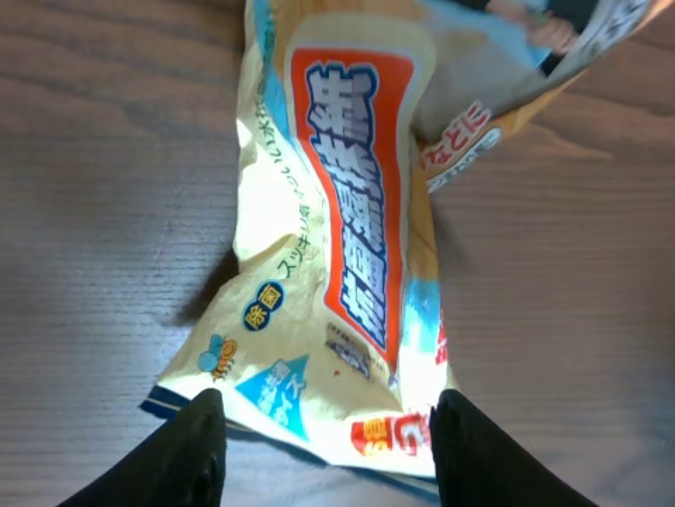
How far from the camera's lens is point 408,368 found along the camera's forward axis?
12.4 cm

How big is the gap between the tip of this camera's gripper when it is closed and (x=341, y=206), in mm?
58

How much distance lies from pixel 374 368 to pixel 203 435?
0.215ft

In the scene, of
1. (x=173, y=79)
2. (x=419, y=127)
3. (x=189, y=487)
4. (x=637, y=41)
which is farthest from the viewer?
(x=637, y=41)

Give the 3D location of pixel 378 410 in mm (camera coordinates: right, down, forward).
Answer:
(12, 46, 133)

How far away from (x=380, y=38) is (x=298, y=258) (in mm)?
88

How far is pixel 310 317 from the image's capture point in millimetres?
156

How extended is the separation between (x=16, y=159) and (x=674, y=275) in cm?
30.8

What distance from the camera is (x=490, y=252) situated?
217 millimetres

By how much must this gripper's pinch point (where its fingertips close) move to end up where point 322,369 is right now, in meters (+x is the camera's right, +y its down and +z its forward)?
(-0.001, 0.003, 0.050)

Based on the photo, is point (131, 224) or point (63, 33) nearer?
point (63, 33)

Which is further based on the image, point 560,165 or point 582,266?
point 582,266

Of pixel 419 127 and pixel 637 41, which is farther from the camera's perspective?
pixel 637 41

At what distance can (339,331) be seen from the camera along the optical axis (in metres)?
0.147

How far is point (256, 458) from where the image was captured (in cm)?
24.0

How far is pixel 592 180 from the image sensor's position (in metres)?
0.211

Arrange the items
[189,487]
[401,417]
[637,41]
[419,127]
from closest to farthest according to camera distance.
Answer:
1. [189,487]
2. [419,127]
3. [401,417]
4. [637,41]

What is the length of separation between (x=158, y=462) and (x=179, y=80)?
0.140m

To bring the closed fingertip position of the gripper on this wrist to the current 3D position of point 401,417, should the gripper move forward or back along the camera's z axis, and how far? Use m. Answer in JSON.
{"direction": "forward", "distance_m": 0.040}

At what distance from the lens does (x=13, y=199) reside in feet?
0.560

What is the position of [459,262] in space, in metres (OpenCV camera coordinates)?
(0.057, 0.004, 0.216)

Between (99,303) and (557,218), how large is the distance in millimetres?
210

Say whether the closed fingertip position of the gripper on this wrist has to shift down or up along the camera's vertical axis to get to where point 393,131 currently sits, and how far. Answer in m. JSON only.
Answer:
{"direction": "up", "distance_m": 0.061}

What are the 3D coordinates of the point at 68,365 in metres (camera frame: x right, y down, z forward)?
(-0.121, 0.050, 0.201)

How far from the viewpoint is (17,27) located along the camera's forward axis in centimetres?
15.0

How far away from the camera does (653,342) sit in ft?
0.843
